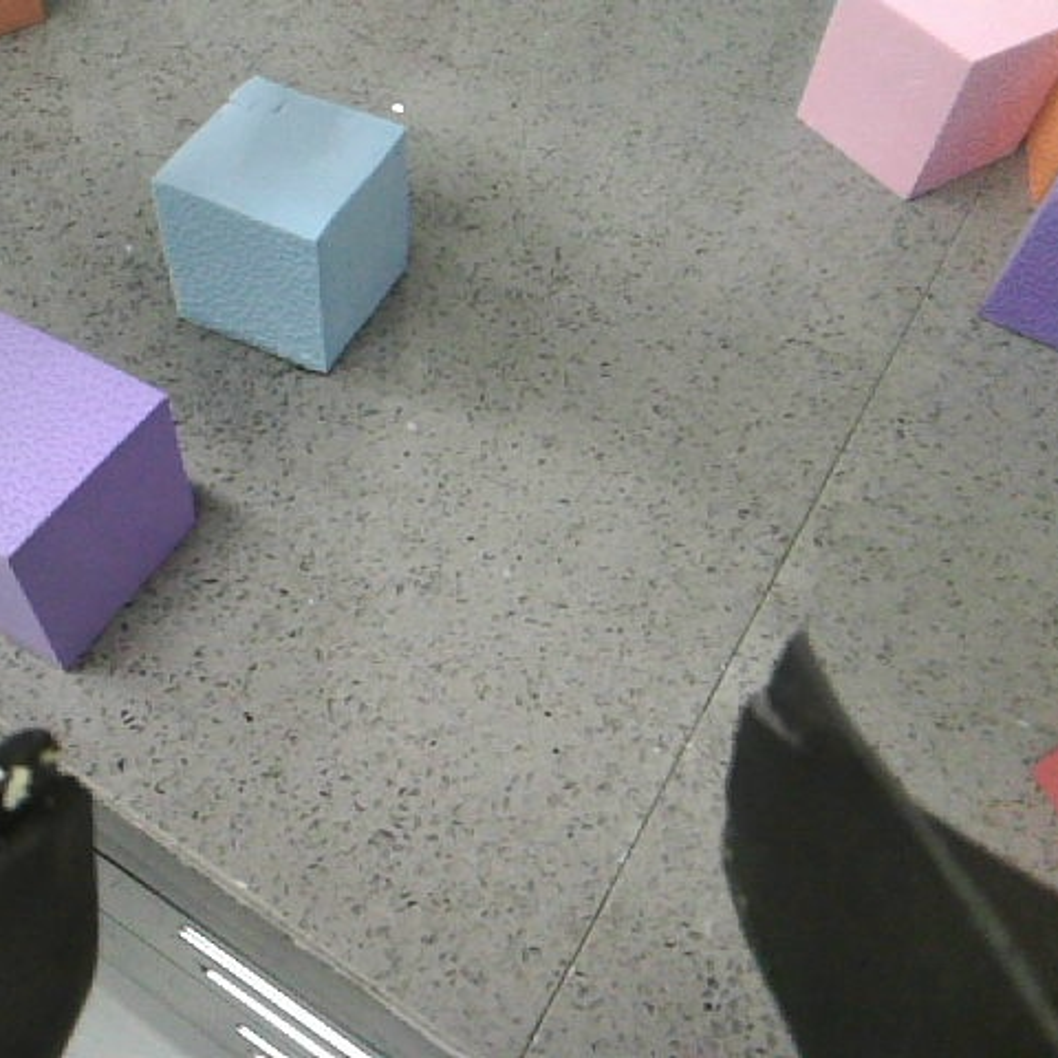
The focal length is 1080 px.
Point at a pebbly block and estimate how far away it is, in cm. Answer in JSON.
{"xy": [283, 208], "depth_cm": 32.7}
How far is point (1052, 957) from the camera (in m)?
0.069
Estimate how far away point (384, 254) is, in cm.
37.0
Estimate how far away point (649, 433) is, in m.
0.351
